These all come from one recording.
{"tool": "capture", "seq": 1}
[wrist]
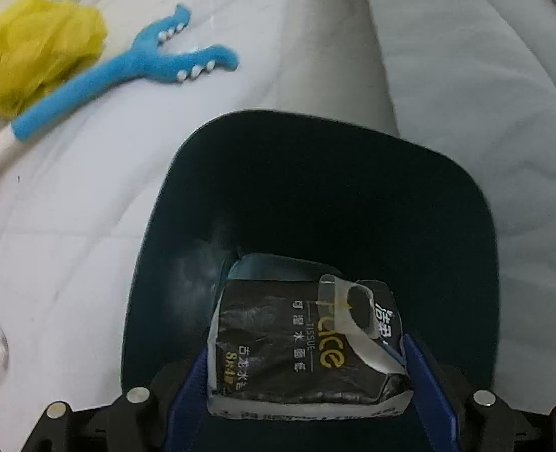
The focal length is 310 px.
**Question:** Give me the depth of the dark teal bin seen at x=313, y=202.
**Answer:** 29.8 centimeters.

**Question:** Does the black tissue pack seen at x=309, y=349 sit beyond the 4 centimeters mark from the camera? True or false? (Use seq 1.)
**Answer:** True.

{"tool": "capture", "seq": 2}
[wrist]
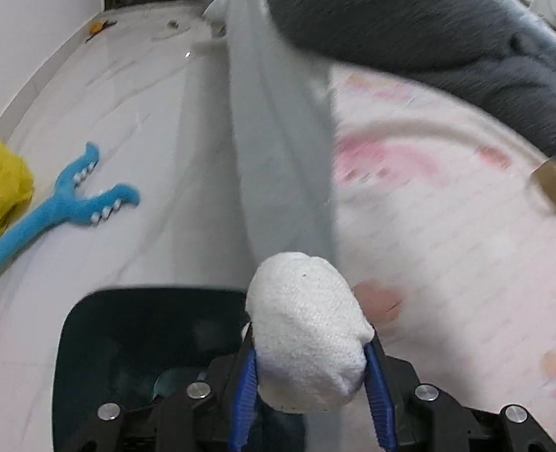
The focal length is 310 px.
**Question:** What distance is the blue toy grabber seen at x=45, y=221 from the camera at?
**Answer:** 57.2 centimeters.

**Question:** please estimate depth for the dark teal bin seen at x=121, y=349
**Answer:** 32.4 centimeters.

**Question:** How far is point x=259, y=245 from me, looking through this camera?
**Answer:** 34.9 centimeters.

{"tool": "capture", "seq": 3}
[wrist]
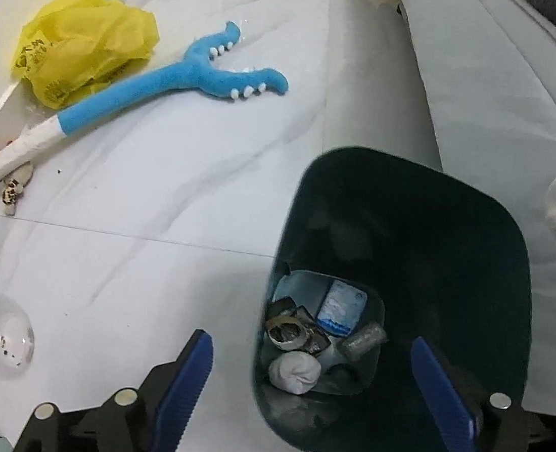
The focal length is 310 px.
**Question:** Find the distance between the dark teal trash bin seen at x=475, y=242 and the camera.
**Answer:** 27.2 centimeters.

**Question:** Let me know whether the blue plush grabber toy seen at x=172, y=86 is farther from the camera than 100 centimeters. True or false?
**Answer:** False.

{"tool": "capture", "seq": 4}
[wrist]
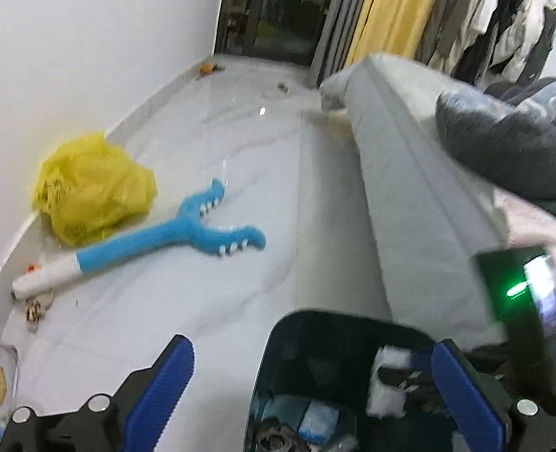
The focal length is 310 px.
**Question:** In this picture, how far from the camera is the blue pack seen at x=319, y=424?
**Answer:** 46.8 centimeters.

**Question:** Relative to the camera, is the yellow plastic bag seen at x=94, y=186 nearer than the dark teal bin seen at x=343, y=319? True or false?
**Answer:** False.

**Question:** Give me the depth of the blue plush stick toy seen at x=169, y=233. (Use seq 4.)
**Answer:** 73.1 centimeters.

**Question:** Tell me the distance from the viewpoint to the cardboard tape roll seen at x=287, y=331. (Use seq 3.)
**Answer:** 42.1 centimeters.

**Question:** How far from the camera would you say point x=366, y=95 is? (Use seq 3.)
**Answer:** 66.5 centimeters.

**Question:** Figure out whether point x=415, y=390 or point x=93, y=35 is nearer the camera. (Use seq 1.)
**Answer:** Point x=415, y=390.

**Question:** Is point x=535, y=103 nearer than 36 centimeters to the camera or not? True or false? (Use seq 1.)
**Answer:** True.

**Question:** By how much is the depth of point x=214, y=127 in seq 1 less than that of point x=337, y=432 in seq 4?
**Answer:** 27.9 centimeters.

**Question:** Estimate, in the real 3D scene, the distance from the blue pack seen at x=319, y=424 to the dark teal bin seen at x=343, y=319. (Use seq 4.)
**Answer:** 26.7 centimeters.

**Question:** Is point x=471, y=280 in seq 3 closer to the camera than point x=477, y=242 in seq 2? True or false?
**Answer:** False.

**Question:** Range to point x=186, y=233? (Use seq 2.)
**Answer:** 64.2 centimeters.

